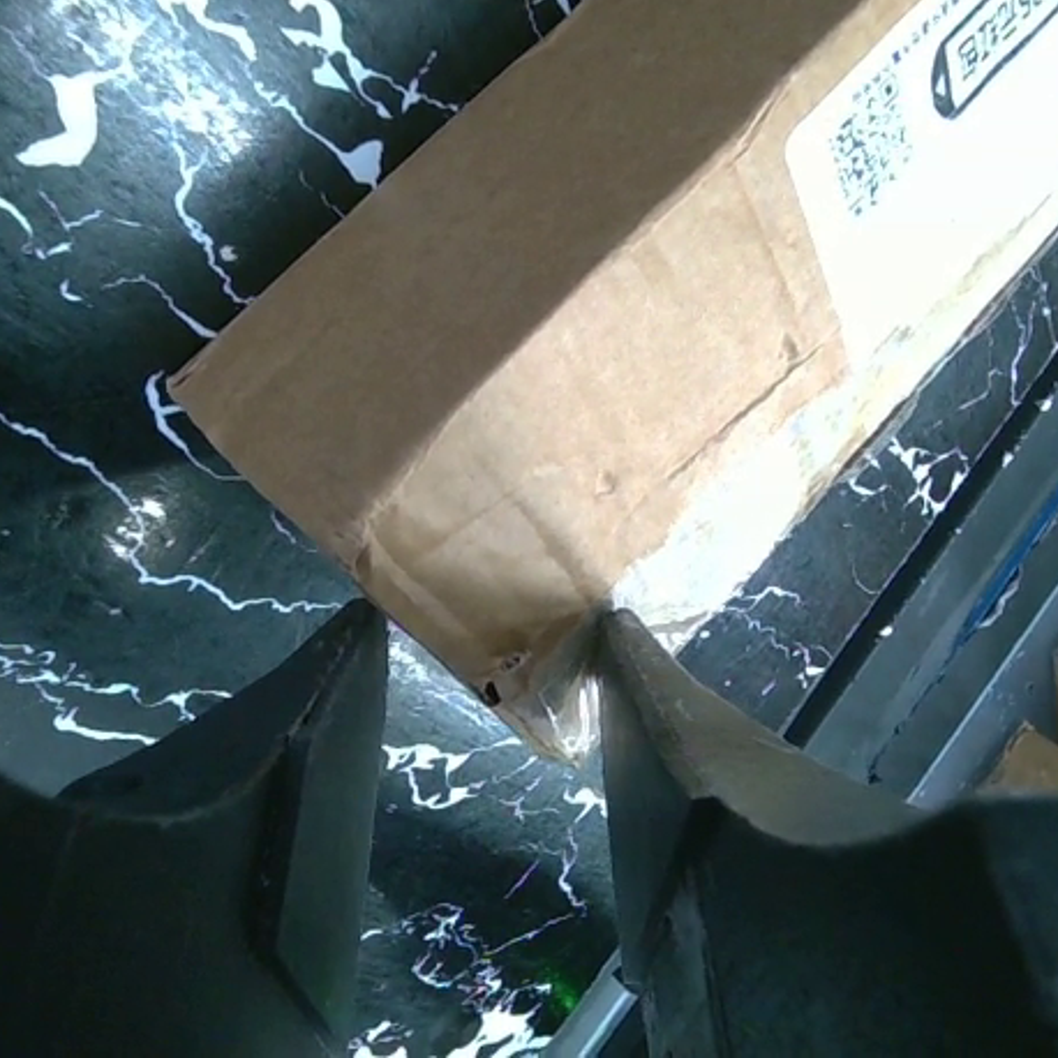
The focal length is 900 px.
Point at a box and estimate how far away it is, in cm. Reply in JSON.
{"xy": [555, 386], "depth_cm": 11.8}
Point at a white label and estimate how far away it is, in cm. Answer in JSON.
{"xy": [959, 132], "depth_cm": 13.9}
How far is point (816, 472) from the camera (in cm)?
15.4
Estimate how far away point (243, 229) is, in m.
0.158
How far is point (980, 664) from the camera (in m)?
0.426
